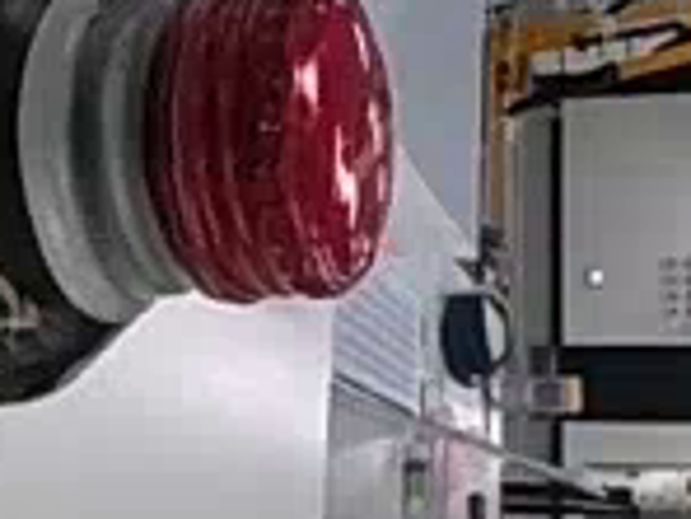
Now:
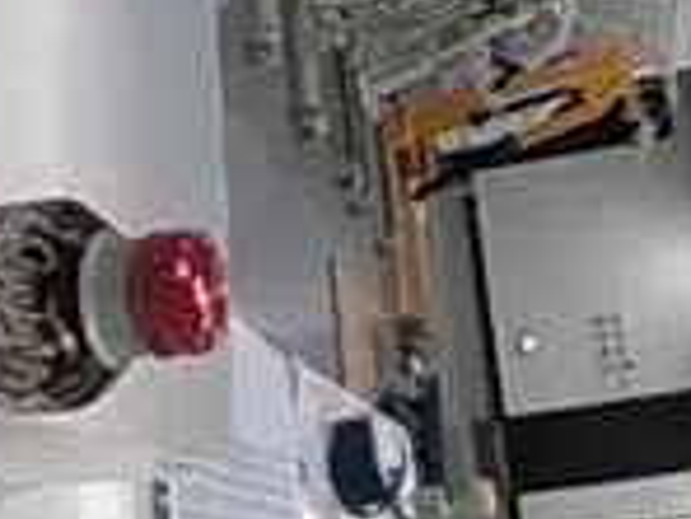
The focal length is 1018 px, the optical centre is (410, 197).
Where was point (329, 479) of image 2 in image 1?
[440, 345]
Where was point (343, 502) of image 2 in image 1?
[449, 368]
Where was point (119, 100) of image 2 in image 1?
out of view
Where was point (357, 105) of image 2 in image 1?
hidden
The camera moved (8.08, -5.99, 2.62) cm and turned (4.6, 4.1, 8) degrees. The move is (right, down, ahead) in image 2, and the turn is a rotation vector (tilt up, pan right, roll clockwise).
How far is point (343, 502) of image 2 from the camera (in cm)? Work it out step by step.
Same point in image 1: (449, 368)
Lens distortion: small
With the camera's turn undone = (449, 368) rotated by (-4.6, -4.1, -8) degrees = (406, 451)
Shift in x = 406 - 343 = 63 px
Pixels from centre = 406 - 410 = -4 px
Depth = (focal length * move right - pixels from centre * move ahead) / shift = (1018 * 8.08 - (-4) * 2.62) / 63 = (8225.44 - (-10.48)) / 63 = 8235.92 / 63 = 130.7 cm
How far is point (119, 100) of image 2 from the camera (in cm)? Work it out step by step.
Same point in image 1: out of view, so can't triangulate
Depth: about 53.1 cm
